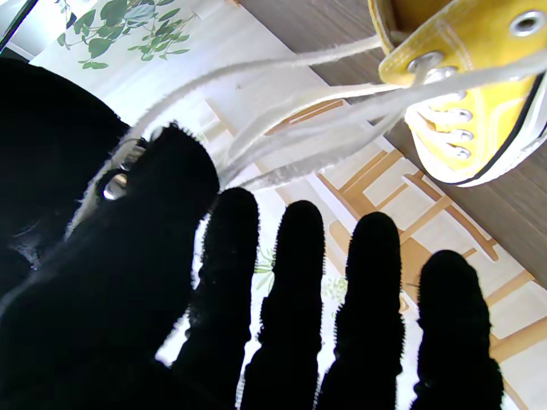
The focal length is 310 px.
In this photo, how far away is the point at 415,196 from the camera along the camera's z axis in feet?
1.246

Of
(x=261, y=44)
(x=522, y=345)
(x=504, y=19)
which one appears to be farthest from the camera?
(x=261, y=44)

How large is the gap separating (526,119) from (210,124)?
466mm

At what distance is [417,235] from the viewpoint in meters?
0.360

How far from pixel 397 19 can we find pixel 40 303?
0.125 m

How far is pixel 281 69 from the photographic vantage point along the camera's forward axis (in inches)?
21.24

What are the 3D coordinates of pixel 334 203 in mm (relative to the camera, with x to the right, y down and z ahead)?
(81, -1, 415)

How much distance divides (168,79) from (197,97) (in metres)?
0.091

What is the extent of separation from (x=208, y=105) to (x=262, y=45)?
148 mm

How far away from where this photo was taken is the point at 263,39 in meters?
0.577

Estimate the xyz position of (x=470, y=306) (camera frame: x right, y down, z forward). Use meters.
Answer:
(0.062, 0.032, 0.094)

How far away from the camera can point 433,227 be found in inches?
14.12

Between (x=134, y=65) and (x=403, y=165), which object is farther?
(x=134, y=65)

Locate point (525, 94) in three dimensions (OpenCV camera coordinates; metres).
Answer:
(0.095, -0.042, 0.116)

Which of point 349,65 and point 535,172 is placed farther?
point 349,65

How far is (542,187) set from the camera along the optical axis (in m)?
0.195

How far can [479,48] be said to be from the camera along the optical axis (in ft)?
0.319

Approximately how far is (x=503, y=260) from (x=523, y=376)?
113mm

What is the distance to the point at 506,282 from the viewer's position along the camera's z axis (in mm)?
311

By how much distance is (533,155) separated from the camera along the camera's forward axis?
18.3cm

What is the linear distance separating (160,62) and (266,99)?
0.268m

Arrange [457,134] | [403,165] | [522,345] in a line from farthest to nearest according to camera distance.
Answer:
[403,165], [522,345], [457,134]

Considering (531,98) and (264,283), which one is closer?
(531,98)
